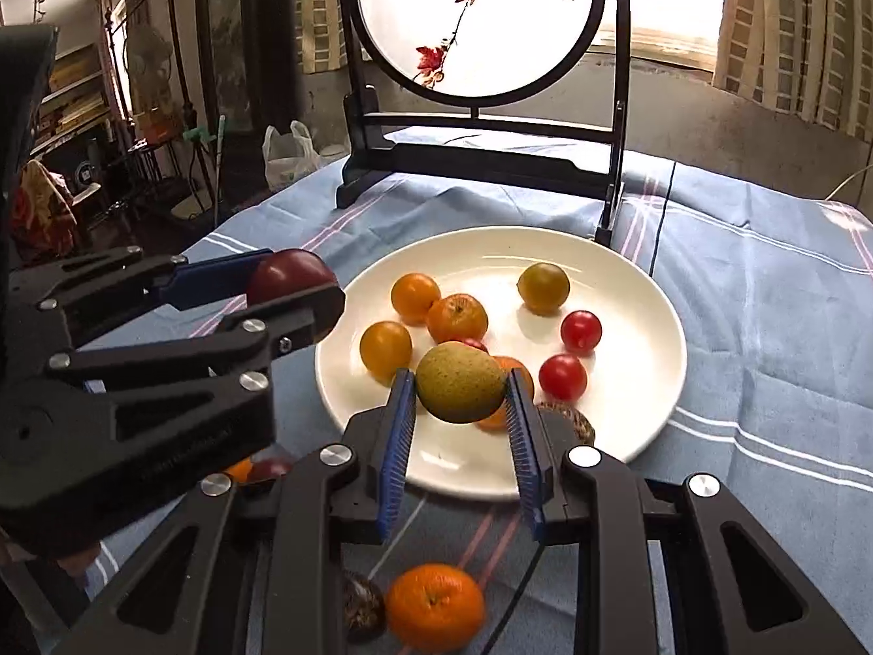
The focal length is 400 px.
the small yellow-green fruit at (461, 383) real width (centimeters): 2.7
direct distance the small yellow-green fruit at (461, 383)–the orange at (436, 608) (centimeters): 10.8
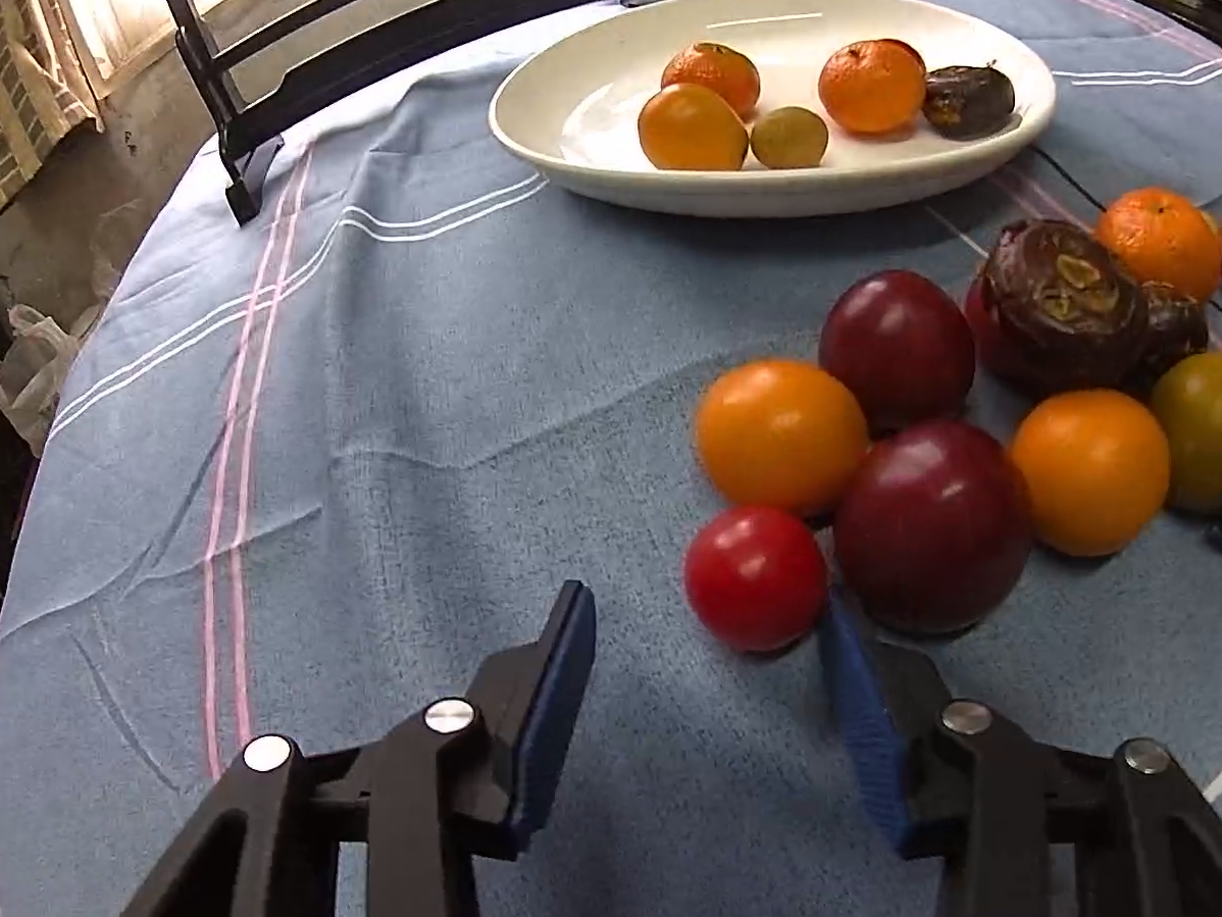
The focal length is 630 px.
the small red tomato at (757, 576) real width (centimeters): 2.6
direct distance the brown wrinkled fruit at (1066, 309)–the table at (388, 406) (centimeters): 17.6
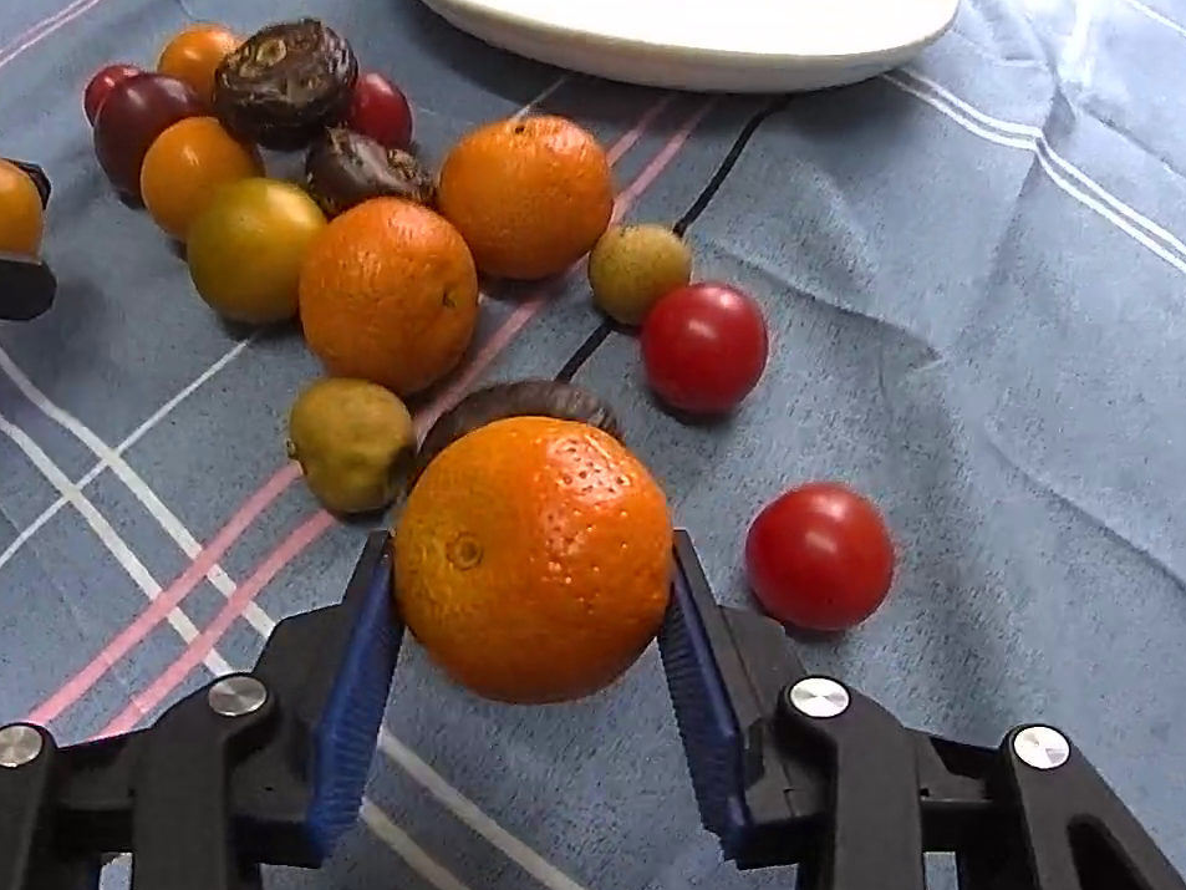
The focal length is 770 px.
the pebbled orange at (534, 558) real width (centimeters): 3.8
